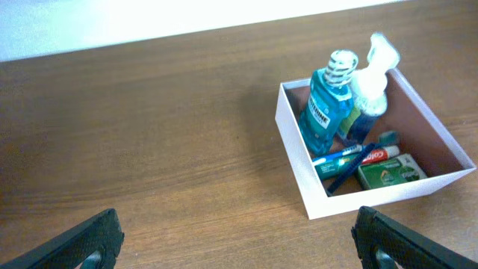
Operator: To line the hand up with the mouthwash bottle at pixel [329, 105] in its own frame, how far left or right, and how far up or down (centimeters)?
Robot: 11.8 centimeters to the right; 3.3 centimeters down.
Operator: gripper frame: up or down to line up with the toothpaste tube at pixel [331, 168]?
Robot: Down.
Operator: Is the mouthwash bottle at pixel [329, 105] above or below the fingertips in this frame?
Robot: Above.
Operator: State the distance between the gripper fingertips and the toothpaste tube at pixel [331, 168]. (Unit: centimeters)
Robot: 32.3 centimeters.
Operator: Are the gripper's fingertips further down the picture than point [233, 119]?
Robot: Yes.
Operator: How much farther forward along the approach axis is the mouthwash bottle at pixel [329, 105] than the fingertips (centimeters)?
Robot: 23.1 centimeters.
